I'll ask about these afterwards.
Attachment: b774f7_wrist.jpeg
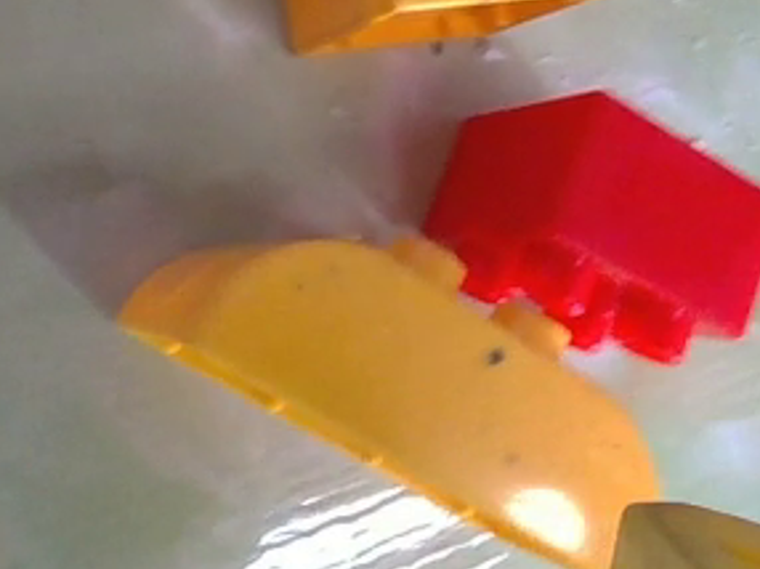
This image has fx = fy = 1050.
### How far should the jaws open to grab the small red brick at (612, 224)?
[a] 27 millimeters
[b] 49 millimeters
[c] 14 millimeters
a

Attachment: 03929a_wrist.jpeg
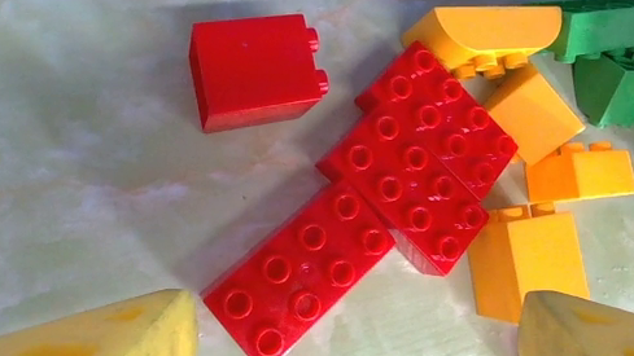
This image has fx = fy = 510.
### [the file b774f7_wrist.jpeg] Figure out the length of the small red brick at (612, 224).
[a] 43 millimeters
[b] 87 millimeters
a

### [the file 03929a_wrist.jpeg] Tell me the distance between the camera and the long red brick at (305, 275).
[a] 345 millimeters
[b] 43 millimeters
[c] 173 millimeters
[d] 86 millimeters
c

